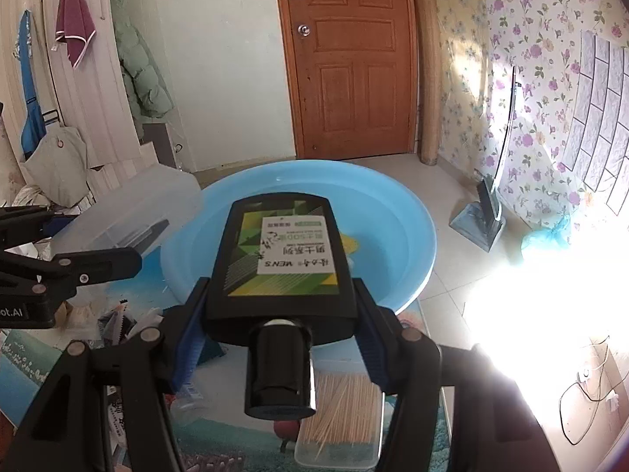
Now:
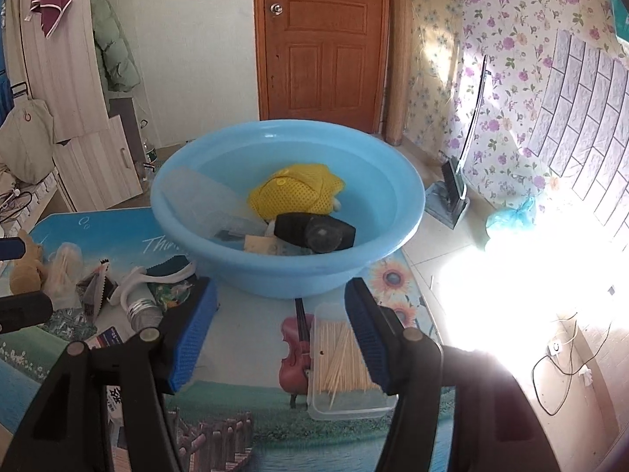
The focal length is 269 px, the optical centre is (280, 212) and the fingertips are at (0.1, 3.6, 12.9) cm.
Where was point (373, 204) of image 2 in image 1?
[388, 251]
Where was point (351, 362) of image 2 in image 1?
[344, 415]
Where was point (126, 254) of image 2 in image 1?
[146, 292]
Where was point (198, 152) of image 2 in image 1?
[213, 196]
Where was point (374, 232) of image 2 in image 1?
[387, 286]
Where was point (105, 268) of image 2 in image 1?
[123, 308]
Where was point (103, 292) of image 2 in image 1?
[121, 329]
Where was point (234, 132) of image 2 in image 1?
[246, 176]
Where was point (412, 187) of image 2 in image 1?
[423, 233]
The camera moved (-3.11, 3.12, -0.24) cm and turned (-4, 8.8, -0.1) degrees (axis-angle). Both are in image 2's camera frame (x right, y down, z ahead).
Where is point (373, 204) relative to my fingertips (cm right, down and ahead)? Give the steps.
Match in image 1: (388, 251)
Lens distortion: too large to triangulate
Depth by eye ≈ 28.0 cm
Right of the camera ≈ 10.1 cm
Down from the camera ≈ -0.9 cm
Offset = (right, down, depth) - fingertips = (10.1, -0.9, 28.0) - (0.1, 3.6, 12.9) = (10.0, -4.5, 15.1) cm
Between the fingers? no
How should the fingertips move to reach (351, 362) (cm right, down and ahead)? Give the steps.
Match in image 1: (344, 415)
Lens distortion: too large to triangulate
Depth by eye ≈ 17.8 cm
Right of the camera ≈ 5.5 cm
Down from the camera ≈ 11.6 cm
Offset = (right, down, depth) - fingertips = (5.5, 11.6, 17.8) - (0.1, 3.6, 12.9) = (5.4, 8.0, 4.9) cm
Between the fingers? no
